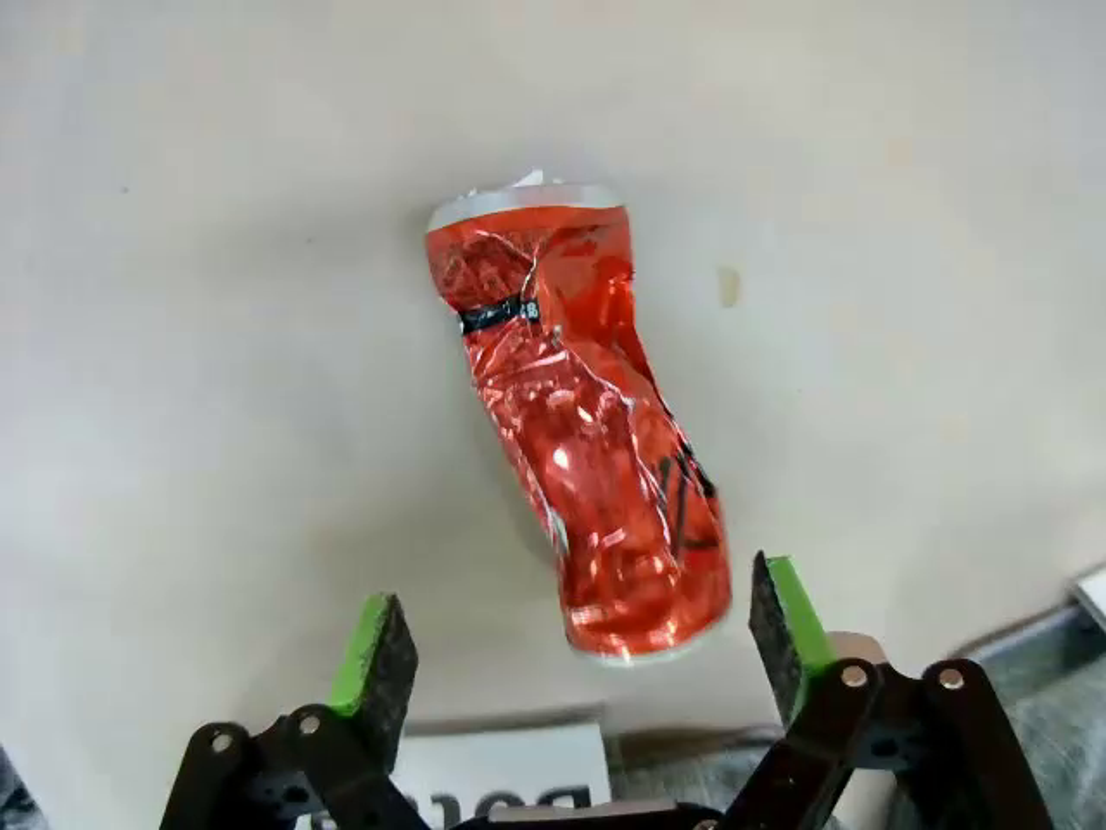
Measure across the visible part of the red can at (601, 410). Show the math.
Real size ≈ 4.2 cm
Edges: (501, 443), (659, 392)
Size in the image = √((659 − 501)² + (443 − 392)²) = 166 px
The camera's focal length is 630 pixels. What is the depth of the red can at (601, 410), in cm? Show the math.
Distance = focal length × real size / size in the image = 630 × 4.2 / 166 = 15.9 cm
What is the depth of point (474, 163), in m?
0.175
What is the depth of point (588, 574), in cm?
15.8
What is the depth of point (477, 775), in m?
0.191
